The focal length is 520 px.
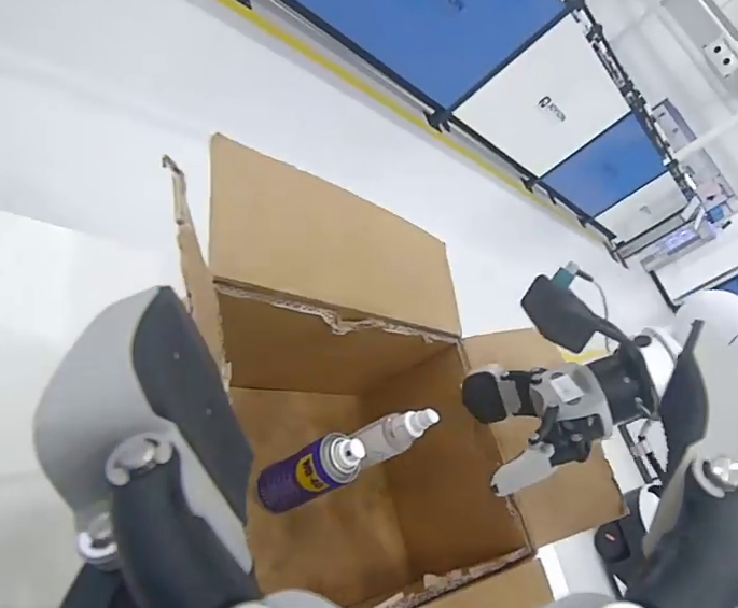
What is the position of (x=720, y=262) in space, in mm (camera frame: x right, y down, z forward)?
(3830, -459, 5164)

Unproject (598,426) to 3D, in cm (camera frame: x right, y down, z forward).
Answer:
(18.0, 9.8, 38.7)

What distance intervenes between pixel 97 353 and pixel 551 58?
345.8cm

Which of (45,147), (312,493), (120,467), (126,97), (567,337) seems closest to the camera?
(120,467)

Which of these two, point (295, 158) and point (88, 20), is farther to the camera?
point (295, 158)

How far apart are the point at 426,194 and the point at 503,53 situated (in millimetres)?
1027

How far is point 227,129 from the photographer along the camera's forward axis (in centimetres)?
180.7

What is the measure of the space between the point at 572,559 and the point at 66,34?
95.69 inches

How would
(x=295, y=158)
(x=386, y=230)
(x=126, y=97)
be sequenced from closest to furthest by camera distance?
(x=386, y=230) < (x=126, y=97) < (x=295, y=158)

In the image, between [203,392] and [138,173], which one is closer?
[203,392]

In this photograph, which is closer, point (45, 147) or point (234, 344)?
point (234, 344)

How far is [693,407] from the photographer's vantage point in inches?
3.56

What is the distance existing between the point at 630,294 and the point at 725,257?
1390 millimetres

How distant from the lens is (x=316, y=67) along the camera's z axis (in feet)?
8.245

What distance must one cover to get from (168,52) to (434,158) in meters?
1.676

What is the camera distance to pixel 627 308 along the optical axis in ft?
14.844

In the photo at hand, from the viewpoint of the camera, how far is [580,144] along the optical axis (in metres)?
3.822

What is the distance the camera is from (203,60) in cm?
189.1

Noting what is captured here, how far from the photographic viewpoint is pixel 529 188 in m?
4.218

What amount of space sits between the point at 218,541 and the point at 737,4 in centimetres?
729.3

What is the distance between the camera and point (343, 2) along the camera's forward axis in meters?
2.448

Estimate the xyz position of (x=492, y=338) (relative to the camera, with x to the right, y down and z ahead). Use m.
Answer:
(0.141, 0.039, 0.575)

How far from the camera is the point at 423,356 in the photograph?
1.885 feet
